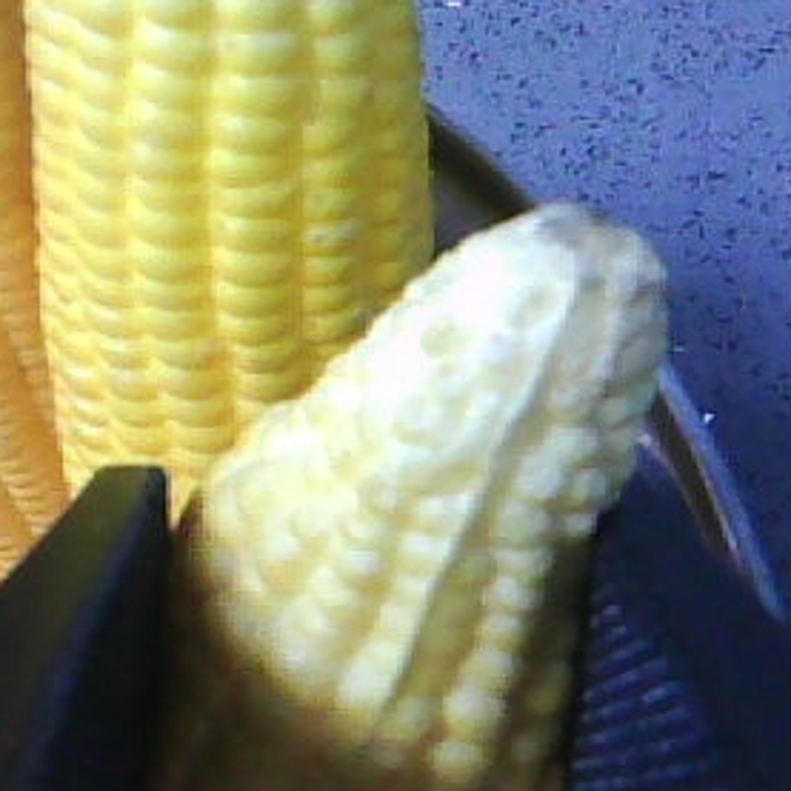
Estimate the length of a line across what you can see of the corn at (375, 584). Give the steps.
Actual size ≈ 3.1 cm
Edge pixels: (181, 537), (575, 633)
Size in pixels = √((575 - 181)² + (633 - 537)²) = 406 px
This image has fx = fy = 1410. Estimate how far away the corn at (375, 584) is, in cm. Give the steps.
Distance = focal length × actual size / size in pixels = 1410 × 3.1 / 406 = 10.8 cm
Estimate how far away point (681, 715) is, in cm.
8.4
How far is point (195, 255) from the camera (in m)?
0.14
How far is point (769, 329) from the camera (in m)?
0.31
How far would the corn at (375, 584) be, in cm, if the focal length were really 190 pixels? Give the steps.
Distance = focal length × actual size / size in pixels = 190 × 3.1 / 406 = 1.5 cm
